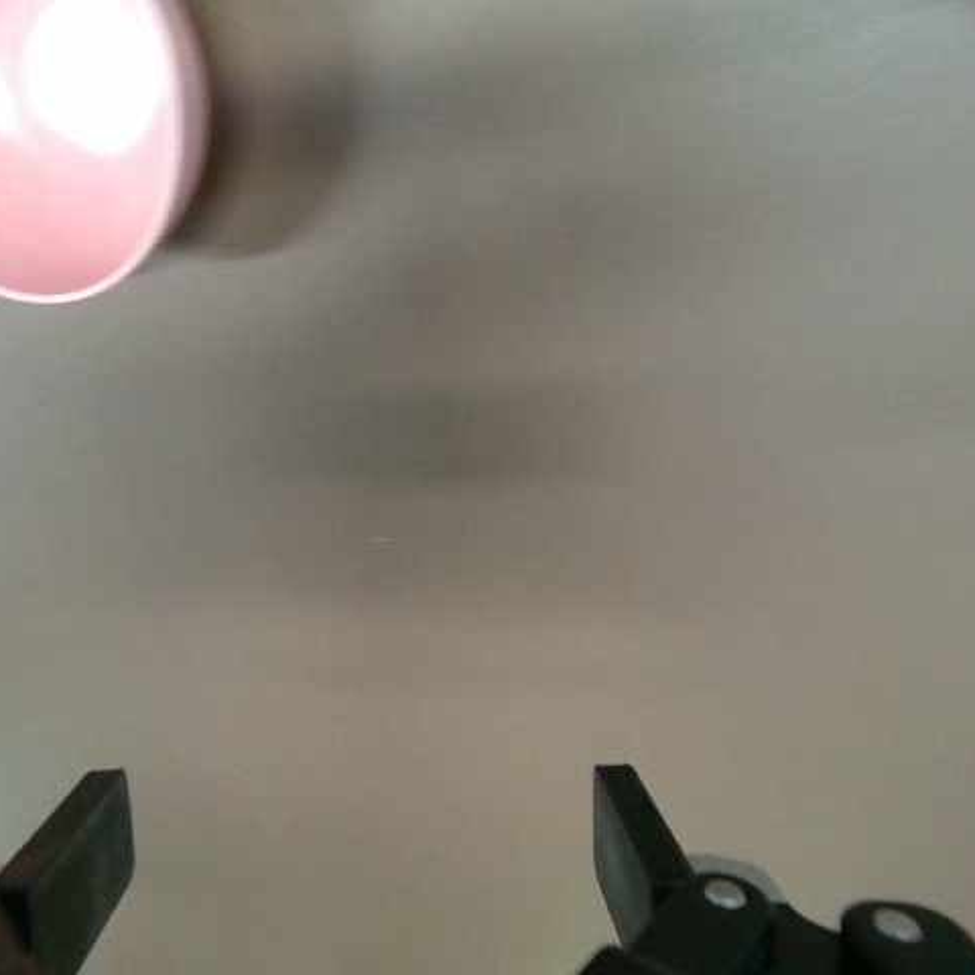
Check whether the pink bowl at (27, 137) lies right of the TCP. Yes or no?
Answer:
no
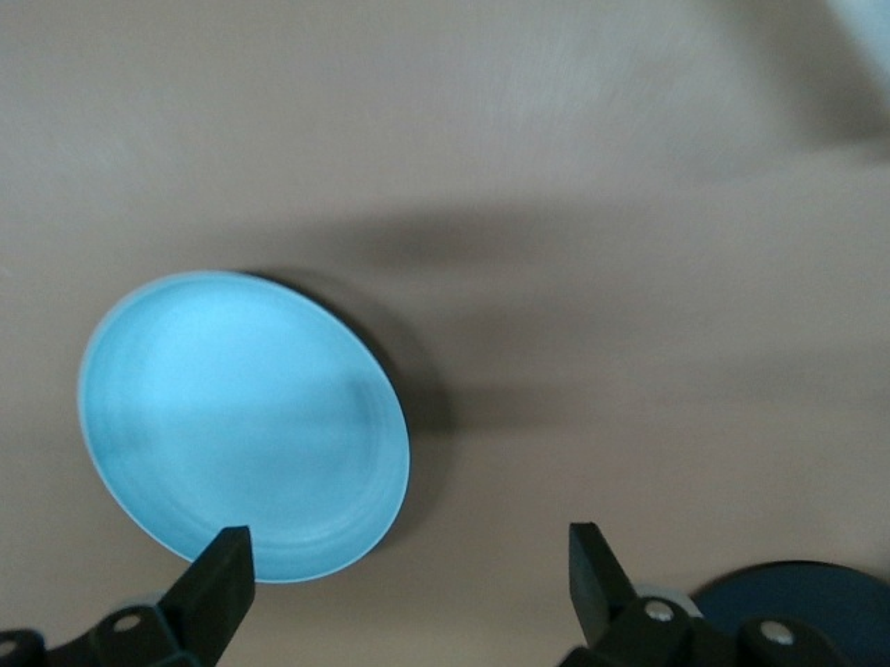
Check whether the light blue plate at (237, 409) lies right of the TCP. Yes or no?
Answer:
no
